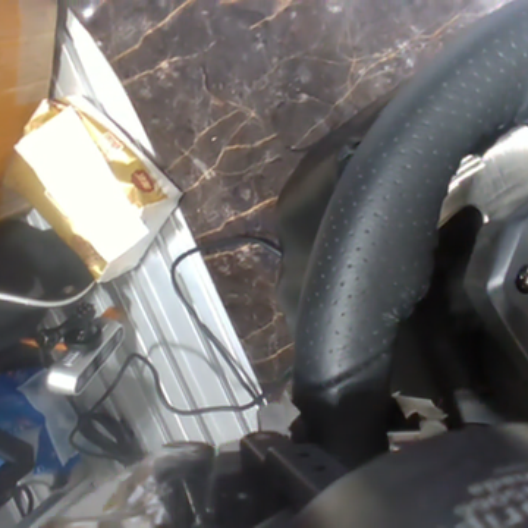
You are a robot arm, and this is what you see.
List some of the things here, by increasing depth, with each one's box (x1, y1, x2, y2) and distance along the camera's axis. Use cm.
cardboard box: [6, 97, 180, 282], 48.7 cm
silver metal device: [45, 320, 125, 396], 52.5 cm
black cable: [170, 235, 282, 397], 55.4 cm
black cable: [70, 405, 144, 466], 63.3 cm
black cable: [13, 484, 38, 519], 63.7 cm

